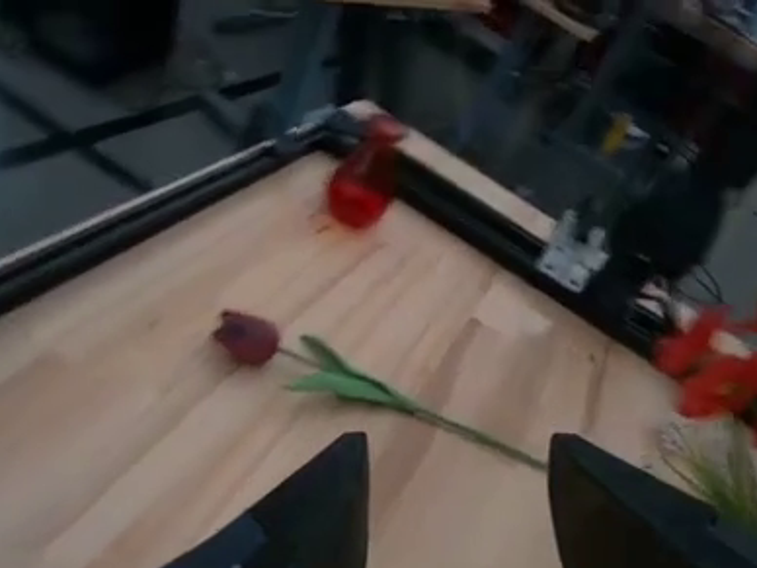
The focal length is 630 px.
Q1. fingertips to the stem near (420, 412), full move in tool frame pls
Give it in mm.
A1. 3 mm to the left, then 155 mm down, then 356 mm forward

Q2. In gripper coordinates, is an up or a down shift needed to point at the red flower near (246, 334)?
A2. down

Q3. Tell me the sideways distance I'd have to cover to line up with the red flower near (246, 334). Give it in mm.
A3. 127 mm to the left

